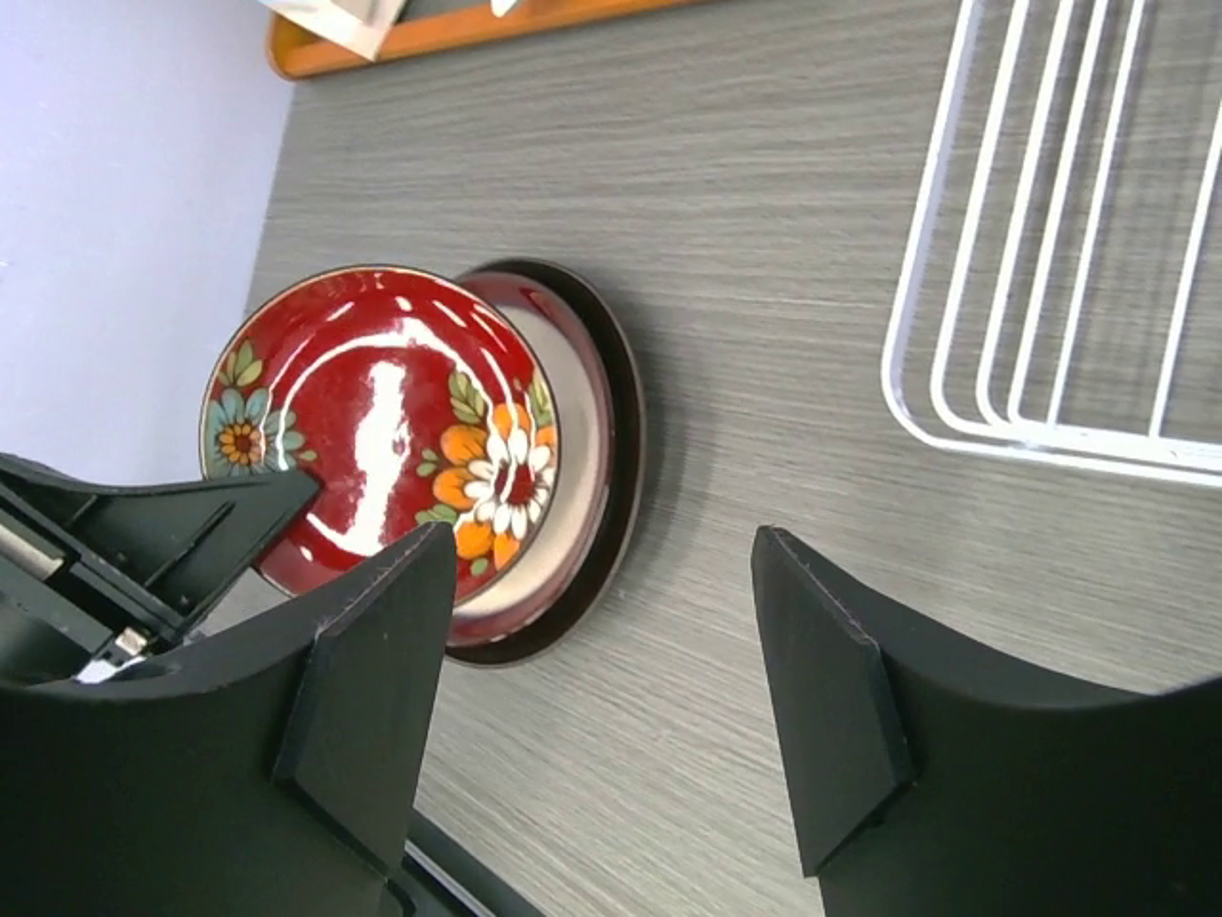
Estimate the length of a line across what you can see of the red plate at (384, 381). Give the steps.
True size ≈ 15.8 cm
Opposite edges: (201, 422), (557, 442)
Apparent size = √((557 − 201)² + (442 − 422)²) = 357 px
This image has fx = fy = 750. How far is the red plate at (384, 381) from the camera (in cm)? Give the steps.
Distance from the camera = focal length × true size ÷ apparent size = 750 × 15.8 ÷ 357 = 33.2 cm
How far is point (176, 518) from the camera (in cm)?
30.7
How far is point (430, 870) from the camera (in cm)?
44.0
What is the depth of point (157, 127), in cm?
58.9
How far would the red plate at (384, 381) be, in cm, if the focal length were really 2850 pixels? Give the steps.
Distance from the camera = focal length × true size ÷ apparent size = 2850 × 15.8 ÷ 357 = 126.1 cm
